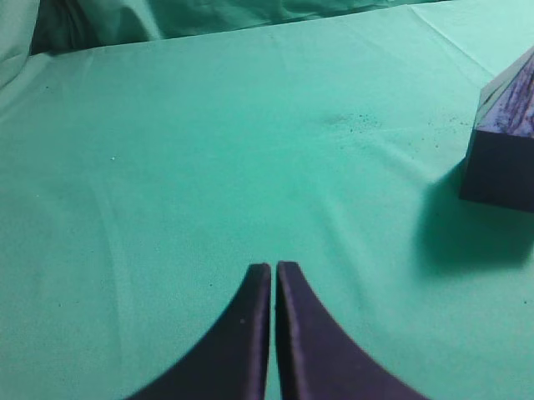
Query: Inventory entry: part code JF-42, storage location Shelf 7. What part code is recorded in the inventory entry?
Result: The code is JF-42.
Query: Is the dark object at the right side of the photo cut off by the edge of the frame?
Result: Yes, the dark object at the right is cut off by the edge of the frame.
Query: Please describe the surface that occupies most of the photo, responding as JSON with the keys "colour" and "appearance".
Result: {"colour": "green", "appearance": "smooth, flat surface"}
Query: Camera-to-spot at (513, 99) range in mm?
Result: 295
Query: In which lateral direction, left or right, does the spot at (513, 99) sit relative to the gripper?
Result: right
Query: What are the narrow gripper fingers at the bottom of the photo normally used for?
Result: They are normally used for grasping and holding objects.
